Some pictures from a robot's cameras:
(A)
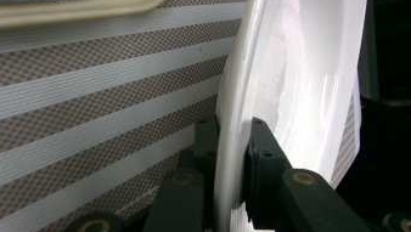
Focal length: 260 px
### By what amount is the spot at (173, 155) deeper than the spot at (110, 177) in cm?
approx. 2.6 cm

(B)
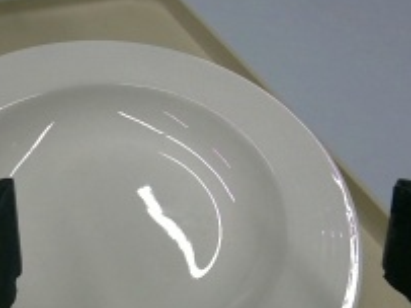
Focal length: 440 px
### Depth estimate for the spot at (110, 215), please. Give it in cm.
approx. 21.6 cm

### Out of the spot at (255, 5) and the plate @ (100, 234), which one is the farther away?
the spot at (255, 5)

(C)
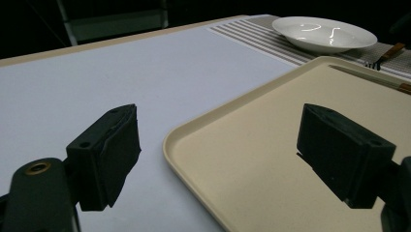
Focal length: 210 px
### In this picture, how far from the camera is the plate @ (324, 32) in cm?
approx. 50.7 cm

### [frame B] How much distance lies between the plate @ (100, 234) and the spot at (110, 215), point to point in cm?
approx. 1.2 cm

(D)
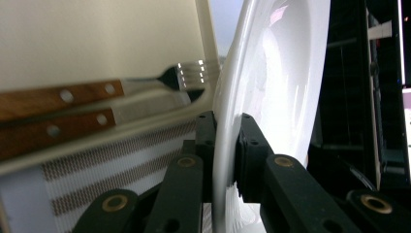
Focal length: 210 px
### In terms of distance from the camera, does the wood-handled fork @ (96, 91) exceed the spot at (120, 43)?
no

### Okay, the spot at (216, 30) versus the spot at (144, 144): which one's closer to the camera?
the spot at (144, 144)

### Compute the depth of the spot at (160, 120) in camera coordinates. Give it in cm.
approx. 17.2 cm

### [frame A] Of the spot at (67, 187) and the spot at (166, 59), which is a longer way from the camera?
the spot at (166, 59)

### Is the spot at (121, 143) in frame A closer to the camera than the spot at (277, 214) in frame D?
no

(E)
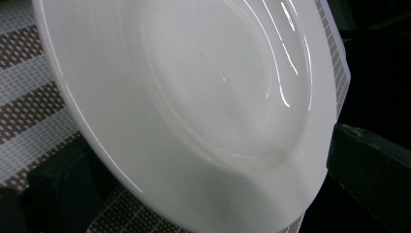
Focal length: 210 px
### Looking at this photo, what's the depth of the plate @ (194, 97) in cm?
approx. 12.6 cm

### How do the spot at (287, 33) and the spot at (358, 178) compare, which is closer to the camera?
the spot at (358, 178)

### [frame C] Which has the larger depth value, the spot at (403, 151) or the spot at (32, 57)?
the spot at (32, 57)

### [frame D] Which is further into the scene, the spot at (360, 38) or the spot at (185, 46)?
the spot at (360, 38)

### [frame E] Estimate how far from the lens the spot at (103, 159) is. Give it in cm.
approx. 6.4 cm

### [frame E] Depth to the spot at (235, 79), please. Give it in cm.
approx. 15.0 cm

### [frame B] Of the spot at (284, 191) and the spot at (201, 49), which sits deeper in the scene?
the spot at (201, 49)

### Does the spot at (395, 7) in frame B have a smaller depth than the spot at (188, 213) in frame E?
no

